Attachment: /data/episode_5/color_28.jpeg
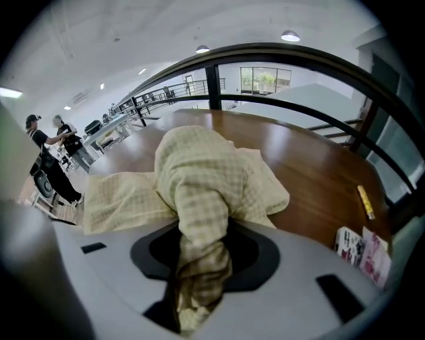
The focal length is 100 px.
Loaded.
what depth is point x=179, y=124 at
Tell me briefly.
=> The camera is 38.2 centimeters from point x=179, y=124.
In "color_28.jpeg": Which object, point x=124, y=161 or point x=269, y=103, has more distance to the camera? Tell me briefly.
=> Point x=269, y=103 lies farther out.
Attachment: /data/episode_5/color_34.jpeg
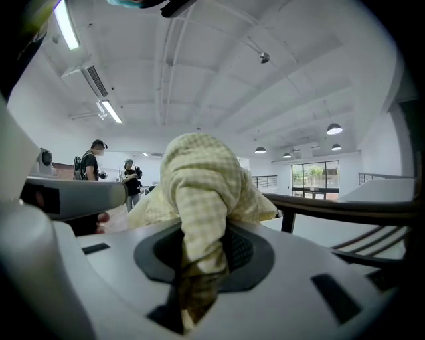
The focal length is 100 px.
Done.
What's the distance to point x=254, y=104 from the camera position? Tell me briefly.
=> It's roughly 294.6 centimeters from the lens.
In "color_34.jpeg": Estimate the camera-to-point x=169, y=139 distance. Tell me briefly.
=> Depth: 399.5 centimeters.
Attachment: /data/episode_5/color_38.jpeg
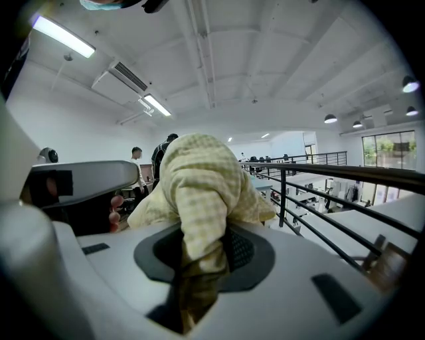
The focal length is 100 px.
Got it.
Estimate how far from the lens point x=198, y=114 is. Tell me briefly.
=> Close to 364.7 centimeters.
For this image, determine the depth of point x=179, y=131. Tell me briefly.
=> 384.8 centimeters or so.
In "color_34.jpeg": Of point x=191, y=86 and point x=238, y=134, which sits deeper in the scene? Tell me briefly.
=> Point x=238, y=134, it's more distant.
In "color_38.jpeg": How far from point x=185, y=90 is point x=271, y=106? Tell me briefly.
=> Around 332.5 centimeters.
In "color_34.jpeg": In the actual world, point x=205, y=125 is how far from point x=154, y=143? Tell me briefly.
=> ~239.2 centimeters
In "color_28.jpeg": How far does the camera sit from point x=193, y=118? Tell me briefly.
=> About 40.4 centimeters.
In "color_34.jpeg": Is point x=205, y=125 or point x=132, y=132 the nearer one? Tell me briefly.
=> Point x=132, y=132, it seems.
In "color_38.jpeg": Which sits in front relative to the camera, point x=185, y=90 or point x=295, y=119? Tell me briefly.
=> That's point x=185, y=90.
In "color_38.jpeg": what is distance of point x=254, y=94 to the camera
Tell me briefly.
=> 295.9 centimeters, roughly.
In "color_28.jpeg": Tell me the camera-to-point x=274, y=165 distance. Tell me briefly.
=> Maybe 17.9 centimeters.
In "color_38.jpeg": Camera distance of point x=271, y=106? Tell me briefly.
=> I'd estimate 324.4 centimeters.
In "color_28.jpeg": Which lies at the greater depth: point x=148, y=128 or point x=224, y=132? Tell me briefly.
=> Point x=148, y=128 sits farther back.
